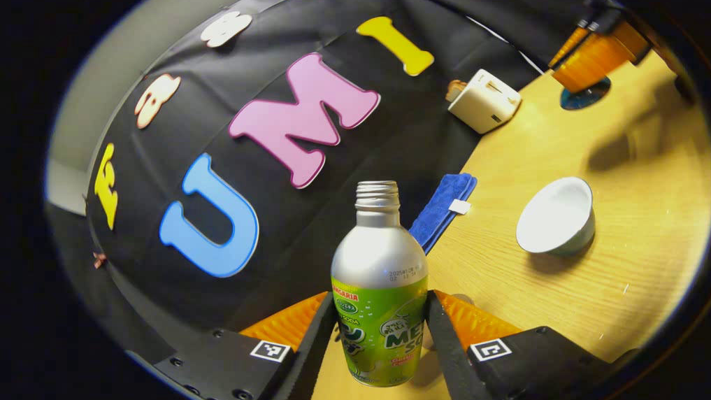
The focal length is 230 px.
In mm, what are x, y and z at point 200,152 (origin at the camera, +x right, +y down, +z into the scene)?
(-441, -144, 507)

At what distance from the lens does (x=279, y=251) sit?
1.752 ft

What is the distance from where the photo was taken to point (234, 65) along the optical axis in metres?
0.514

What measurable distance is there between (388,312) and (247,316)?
2.075 ft

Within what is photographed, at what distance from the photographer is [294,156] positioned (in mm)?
514

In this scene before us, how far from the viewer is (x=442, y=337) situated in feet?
0.257

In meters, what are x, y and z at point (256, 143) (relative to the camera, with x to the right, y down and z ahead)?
(-0.251, -0.157, 0.504)

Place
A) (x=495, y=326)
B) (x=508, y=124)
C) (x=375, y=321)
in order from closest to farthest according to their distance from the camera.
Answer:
1. (x=495, y=326)
2. (x=375, y=321)
3. (x=508, y=124)

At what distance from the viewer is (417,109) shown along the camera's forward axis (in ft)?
1.835

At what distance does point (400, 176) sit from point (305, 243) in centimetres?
31.2

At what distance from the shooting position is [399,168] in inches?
22.20

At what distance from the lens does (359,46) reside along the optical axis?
0.515 meters

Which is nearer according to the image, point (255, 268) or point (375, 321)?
point (375, 321)

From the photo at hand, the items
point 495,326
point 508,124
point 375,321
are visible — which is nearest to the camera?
point 495,326

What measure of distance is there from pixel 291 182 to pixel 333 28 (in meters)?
0.560

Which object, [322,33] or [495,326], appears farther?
[322,33]

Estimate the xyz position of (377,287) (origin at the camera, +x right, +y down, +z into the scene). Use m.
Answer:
(0.009, 0.047, 0.098)

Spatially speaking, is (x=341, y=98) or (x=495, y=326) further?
(x=341, y=98)

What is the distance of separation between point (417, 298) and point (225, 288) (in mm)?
633

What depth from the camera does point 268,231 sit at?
52.3 cm

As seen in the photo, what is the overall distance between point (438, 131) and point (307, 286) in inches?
23.79

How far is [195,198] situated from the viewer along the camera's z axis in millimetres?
507

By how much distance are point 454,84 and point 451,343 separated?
731 mm
